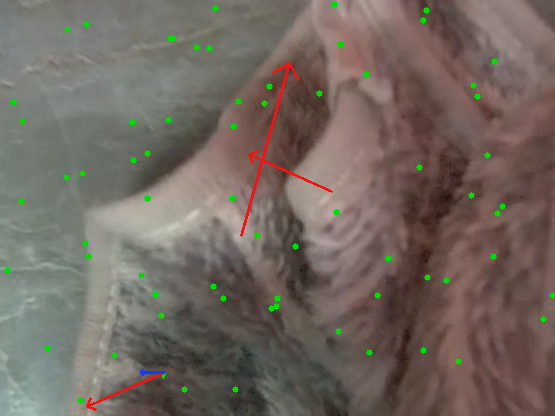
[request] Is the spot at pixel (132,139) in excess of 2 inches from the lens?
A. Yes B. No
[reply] A
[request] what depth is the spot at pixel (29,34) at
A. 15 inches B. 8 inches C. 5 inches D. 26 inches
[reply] C
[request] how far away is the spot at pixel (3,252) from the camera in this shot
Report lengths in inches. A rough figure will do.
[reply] 5 inches
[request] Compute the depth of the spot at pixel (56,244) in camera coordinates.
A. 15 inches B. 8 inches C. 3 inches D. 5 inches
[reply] D
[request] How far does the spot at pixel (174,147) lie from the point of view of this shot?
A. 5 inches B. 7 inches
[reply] A
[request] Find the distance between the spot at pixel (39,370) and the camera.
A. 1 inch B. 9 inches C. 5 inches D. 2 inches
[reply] C
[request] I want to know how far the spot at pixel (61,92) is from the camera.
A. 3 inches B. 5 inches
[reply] B
